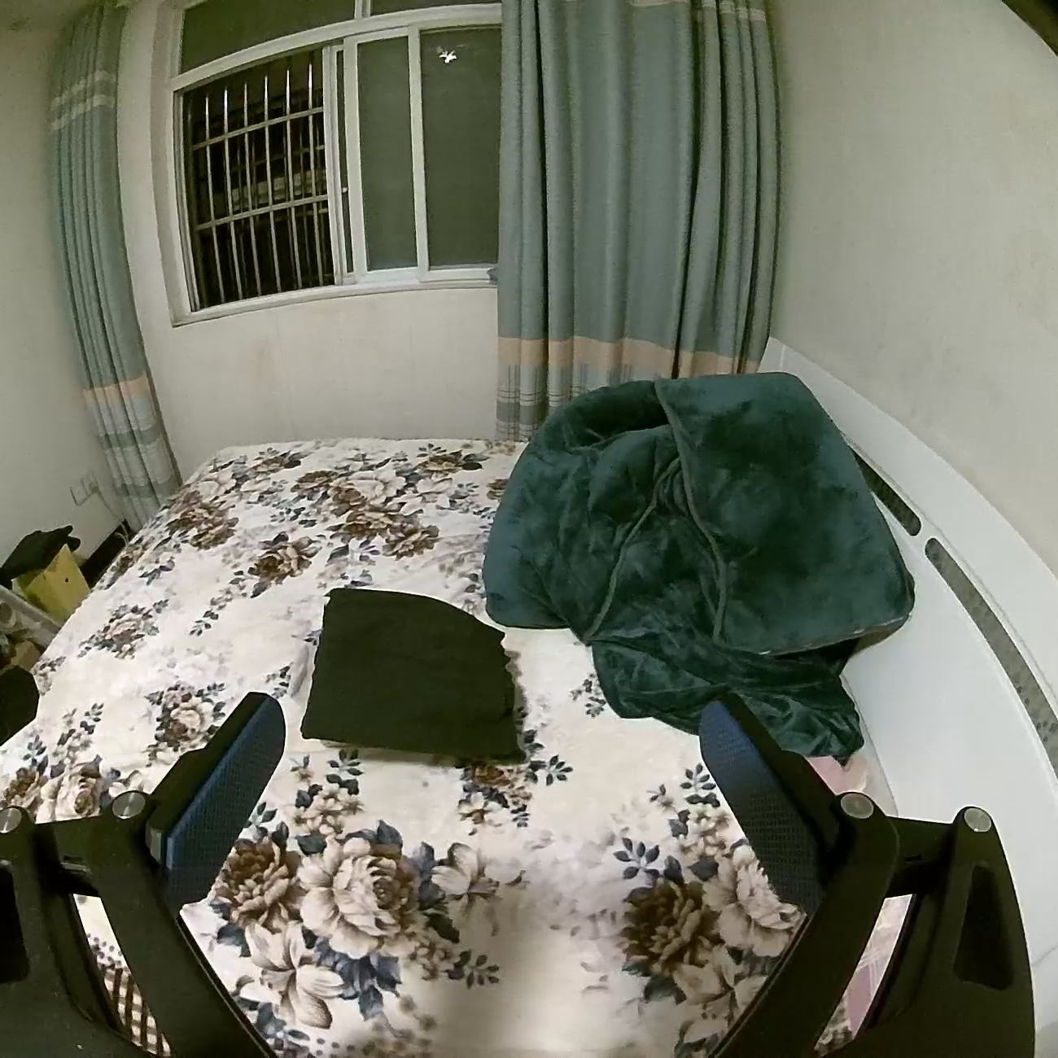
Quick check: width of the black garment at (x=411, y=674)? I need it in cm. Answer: around 32.1 centimeters
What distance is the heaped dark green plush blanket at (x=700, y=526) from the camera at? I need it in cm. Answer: around 88.2 centimeters
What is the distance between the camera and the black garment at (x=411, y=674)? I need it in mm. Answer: around 751 millimeters
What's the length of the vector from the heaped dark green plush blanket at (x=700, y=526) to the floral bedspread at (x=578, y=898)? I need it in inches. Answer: around 26.3 inches
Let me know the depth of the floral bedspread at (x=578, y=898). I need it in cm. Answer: around 56.9 centimeters
